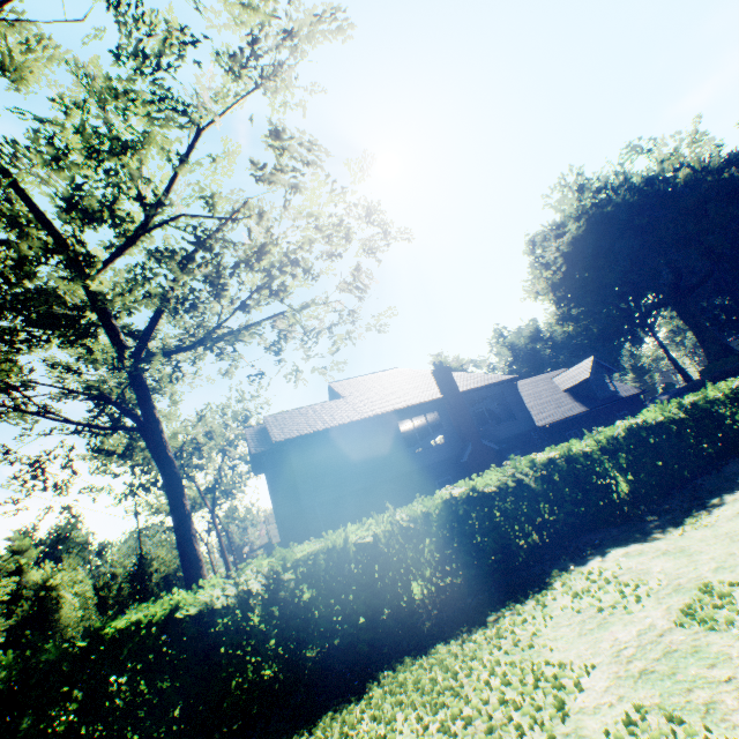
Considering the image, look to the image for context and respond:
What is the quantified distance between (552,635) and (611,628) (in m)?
0.86

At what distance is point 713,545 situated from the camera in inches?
273

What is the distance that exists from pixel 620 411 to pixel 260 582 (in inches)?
1060

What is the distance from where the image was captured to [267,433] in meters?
20.3

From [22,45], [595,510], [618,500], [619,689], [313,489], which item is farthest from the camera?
[313,489]

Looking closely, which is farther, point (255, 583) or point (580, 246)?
point (580, 246)

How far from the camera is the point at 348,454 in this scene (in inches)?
771

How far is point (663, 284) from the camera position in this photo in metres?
50.8

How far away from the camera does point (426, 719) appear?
482 cm

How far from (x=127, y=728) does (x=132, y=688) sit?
535 mm

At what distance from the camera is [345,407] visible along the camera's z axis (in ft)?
72.5

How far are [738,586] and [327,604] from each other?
23.6 ft

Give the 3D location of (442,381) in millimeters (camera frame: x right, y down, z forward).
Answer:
(4440, 734, 22375)

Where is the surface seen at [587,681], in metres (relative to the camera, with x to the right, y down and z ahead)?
(2.59, 3.71, 4.39)

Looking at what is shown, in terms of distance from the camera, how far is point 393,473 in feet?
64.8

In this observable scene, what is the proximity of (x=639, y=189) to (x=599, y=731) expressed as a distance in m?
53.2

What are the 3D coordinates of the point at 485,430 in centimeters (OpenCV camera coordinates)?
(704, 368, 2241)

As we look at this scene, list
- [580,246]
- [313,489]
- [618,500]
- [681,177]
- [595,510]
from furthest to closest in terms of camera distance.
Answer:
[580,246] → [681,177] → [313,489] → [618,500] → [595,510]

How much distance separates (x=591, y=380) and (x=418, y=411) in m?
16.0

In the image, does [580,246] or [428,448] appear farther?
[580,246]

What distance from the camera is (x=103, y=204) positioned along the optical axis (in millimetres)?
7152

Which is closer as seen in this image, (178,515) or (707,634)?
(707,634)

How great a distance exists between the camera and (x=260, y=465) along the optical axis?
74.4 ft
